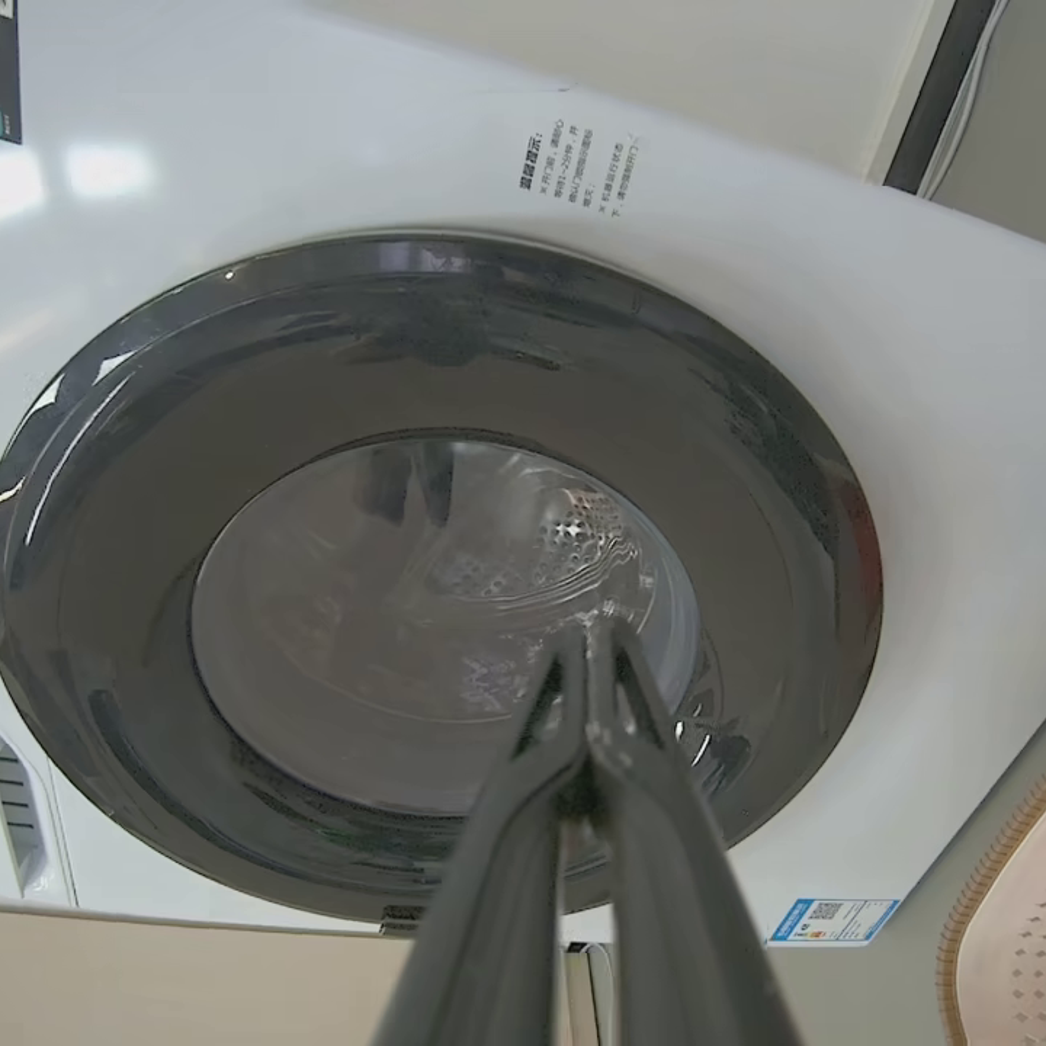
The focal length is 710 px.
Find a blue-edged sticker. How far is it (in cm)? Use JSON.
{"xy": [822, 920], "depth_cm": 56.8}
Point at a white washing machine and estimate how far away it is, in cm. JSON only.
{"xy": [378, 365], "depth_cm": 28.1}
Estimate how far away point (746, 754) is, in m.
0.418
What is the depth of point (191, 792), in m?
0.387
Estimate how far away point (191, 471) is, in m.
0.303
